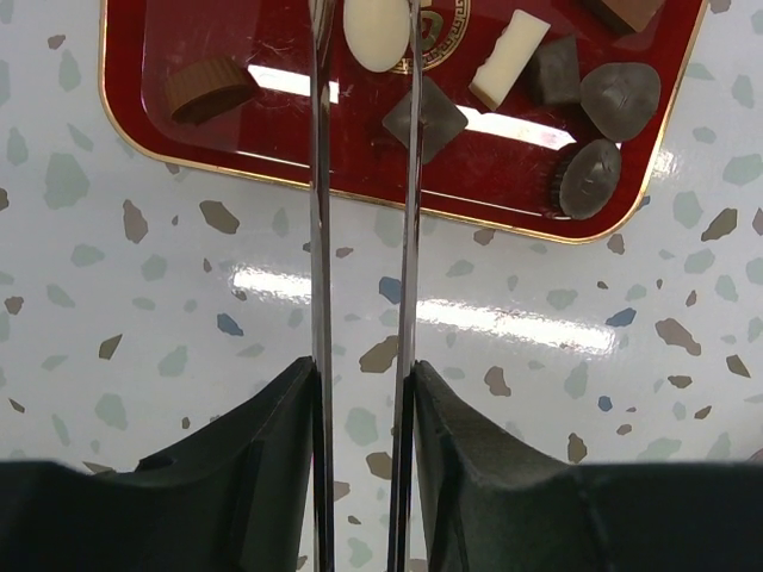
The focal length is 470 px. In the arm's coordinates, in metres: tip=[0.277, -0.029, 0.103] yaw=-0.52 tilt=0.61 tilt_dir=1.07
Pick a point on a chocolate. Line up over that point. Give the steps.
Chocolate: at (621, 92)
Where the gripper would land: (373, 297)
Offset right in the picture ≈ 0.105 m
Offset up in the picture ≈ 0.095 m
Picture right, in the arm's axes = (cos(yaw), sin(yaw)) = (cos(-0.52), sin(-0.52)) = (0.868, -0.497)
Picture up, in the arm's axes = (-sin(yaw), cos(yaw)) = (0.497, 0.868)
Move = offset right × picture right + offset up × picture up = 0.105 × (0.868, -0.497) + 0.095 × (0.497, 0.868) = (0.138, 0.030) m
Goal = tip + move = (0.277, -0.029) + (0.138, 0.030) = (0.415, 0.001) m
Length of the move = √(0.138² + 0.030²) = 0.141 m
Lined up before moving (within 0.02 m)? 0.141 ≥ 0.02, so no
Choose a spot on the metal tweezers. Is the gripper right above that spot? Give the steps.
Metal tweezers: at (318, 54)
Where the gripper would land: (373, 297)
Offset right in the picture ≈ -0.024 m
Offset up in the picture ≈ 0.113 m
Picture right, in the arm's axes = (cos(yaw), sin(yaw)) = (cos(-0.52), sin(-0.52)) = (0.868, -0.497)
Picture up, in the arm's axes = (-sin(yaw), cos(yaw)) = (0.497, 0.868)
Move = offset right × picture right + offset up × picture up = -0.024 × (0.868, -0.497) + 0.113 × (0.497, 0.868) = (0.035, 0.110) m
Goal = tip + move = (0.277, -0.029) + (0.035, 0.110) = (0.312, 0.081) m
Length of the move = √(0.035² + 0.110²) = 0.115 m
Lined up (within 0.02 m)? 0.115 ≥ 0.02, so no
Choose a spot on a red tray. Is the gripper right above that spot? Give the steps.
Red tray: at (489, 179)
Where the gripper would land: (373, 297)
Offset right in the picture ≈ 0.055 m
Offset up in the picture ≈ 0.058 m
Picture right, in the arm's axes = (cos(yaw), sin(yaw)) = (cos(-0.52), sin(-0.52)) = (0.868, -0.497)
Picture up, in the arm's axes = (-sin(yaw), cos(yaw)) = (0.497, 0.868)
Move = offset right × picture right + offset up × picture up = 0.055 × (0.868, -0.497) + 0.058 × (0.497, 0.868) = (0.077, 0.023) m
Goal = tip + move = (0.277, -0.029) + (0.077, 0.023) = (0.354, -0.006) m
Length of the move = √(0.077² + 0.023²) = 0.080 m
Lined up (within 0.02 m)? 0.080 ≥ 0.02, so no
